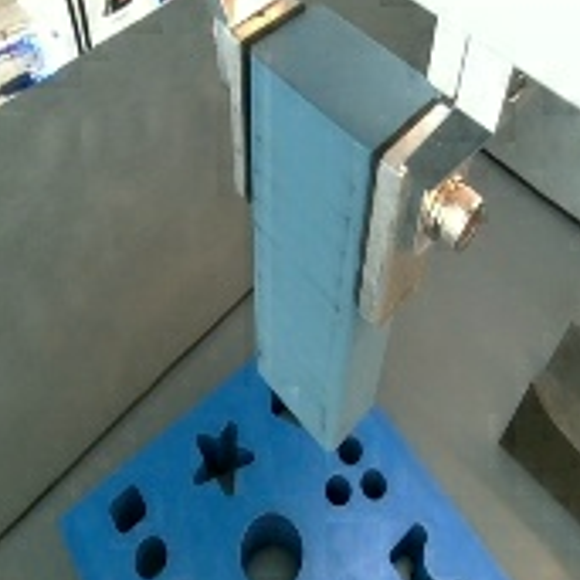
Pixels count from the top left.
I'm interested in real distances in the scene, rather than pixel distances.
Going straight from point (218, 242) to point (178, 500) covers 195 mm.
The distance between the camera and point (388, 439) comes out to 396 mm.
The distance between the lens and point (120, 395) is 450 mm.
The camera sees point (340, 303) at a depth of 139 mm.
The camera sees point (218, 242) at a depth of 501 mm.
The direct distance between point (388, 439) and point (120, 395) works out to 226 mm.
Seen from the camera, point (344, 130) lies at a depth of 114 mm.
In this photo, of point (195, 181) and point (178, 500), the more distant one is point (195, 181).
